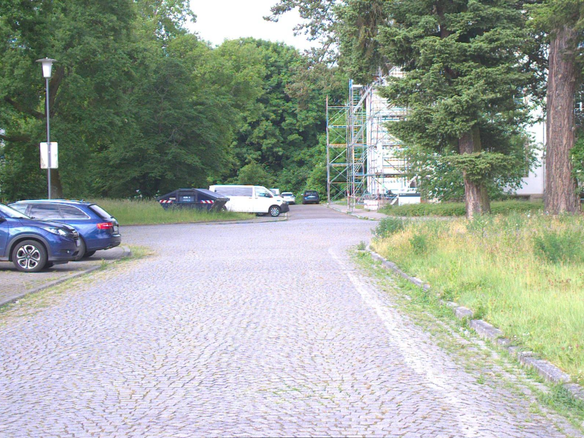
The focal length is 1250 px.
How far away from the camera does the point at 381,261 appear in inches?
1039

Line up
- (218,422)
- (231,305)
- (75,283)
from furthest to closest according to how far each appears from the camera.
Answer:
1. (75,283)
2. (231,305)
3. (218,422)

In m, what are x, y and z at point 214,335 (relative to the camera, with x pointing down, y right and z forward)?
(1.18, -0.79, 12.69)

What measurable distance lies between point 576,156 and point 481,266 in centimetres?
1895

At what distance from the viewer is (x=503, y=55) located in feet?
120

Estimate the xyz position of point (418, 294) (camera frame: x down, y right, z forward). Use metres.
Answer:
(1.12, 1.89, 18.78)

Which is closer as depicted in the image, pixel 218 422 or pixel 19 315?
pixel 218 422

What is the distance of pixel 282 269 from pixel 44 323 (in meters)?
9.60

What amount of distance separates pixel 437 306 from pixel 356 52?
23.3m

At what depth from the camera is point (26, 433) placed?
7735 millimetres

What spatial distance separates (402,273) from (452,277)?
483 cm

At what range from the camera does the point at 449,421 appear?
26.5 feet

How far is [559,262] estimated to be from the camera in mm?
19856

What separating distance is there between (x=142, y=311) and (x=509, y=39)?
22.8 m

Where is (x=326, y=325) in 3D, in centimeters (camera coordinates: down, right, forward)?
(116, 38, 1361)

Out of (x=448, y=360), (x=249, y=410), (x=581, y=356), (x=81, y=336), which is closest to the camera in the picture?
(x=249, y=410)

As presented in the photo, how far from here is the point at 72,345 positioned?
39.8 feet

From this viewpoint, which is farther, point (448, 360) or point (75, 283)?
point (75, 283)

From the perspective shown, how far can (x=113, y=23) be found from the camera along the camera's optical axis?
79.2m

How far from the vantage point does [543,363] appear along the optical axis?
1038 cm

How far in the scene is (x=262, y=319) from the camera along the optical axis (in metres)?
14.3

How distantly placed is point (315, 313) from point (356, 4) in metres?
23.4

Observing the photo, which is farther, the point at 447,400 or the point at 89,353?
the point at 89,353
